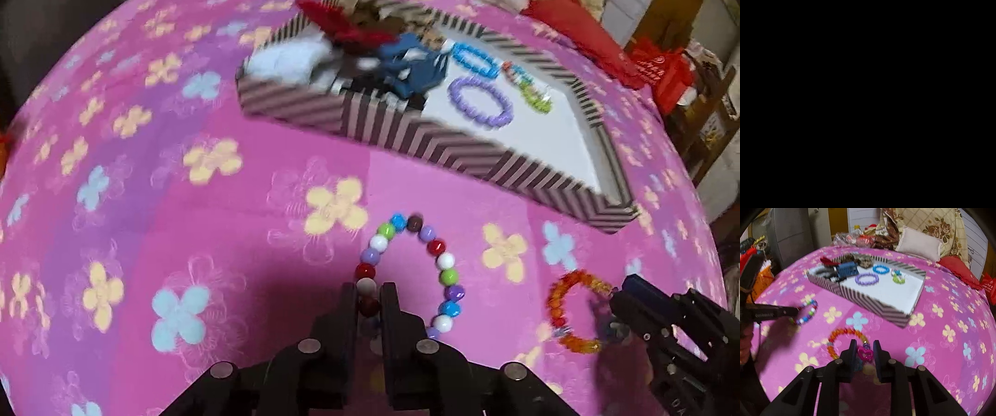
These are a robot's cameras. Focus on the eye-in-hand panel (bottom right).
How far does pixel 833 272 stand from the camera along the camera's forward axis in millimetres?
277

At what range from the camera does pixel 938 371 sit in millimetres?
103

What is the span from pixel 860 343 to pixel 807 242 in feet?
5.159

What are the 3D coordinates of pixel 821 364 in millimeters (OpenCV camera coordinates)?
(-63, 70, 125)

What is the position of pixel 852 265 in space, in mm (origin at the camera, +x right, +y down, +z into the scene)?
(-32, -150, 257)

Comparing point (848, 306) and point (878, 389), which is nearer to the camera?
point (878, 389)

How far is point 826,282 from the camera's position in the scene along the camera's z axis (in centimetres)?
21.7

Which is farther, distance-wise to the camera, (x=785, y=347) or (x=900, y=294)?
(x=900, y=294)

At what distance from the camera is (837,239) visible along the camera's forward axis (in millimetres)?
671

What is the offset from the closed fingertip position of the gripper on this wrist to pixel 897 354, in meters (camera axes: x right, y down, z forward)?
(0.048, 0.019, 0.002)

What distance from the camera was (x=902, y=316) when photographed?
0.465 ft

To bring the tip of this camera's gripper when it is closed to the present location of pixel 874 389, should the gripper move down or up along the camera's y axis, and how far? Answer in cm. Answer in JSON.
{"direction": "down", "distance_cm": 5.7}

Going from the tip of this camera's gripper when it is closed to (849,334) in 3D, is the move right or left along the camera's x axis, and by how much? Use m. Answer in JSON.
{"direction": "left", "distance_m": 0.025}

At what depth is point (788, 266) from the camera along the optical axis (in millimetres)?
875

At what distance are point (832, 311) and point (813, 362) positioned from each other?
0.106m

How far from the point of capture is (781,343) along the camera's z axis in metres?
0.145

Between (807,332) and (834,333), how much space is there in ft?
0.184

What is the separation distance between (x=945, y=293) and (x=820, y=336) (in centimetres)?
37.3

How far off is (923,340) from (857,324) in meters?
0.118

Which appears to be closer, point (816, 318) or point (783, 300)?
point (816, 318)

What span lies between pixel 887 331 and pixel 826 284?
184 millimetres

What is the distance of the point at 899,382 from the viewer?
0.172 feet

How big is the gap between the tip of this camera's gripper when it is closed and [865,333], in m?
0.031

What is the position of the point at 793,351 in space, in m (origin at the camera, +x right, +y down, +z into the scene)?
(-0.126, 0.061, 0.135)

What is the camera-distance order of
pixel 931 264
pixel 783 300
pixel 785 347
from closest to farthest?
pixel 785 347
pixel 783 300
pixel 931 264

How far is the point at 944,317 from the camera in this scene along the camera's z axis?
0.559 ft

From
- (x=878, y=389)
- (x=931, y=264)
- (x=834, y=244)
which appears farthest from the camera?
(x=834, y=244)
